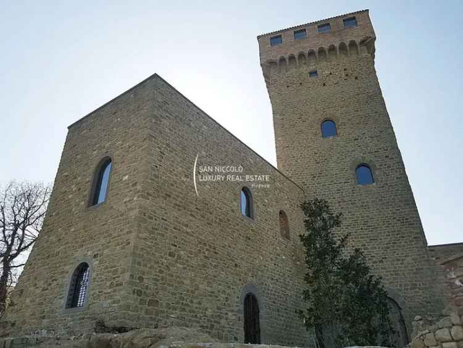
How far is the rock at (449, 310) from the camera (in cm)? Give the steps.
Edges: (442, 312), (457, 312)
Real size ≈ 20.6 cm
Size in the image = 457 − 442 = 15 px
Focal length ≈ 340 px
Distance = focal length × real size / size in the image = 340 × 20.6 / 15 = 466.9 cm
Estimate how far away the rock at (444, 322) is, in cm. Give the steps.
Edges: (439, 323), (452, 323)
Real size ≈ 18.9 cm
Size in the image = 452 − 439 = 13 px
Distance = focal length × real size / size in the image = 340 × 18.9 / 13 = 494.3 cm
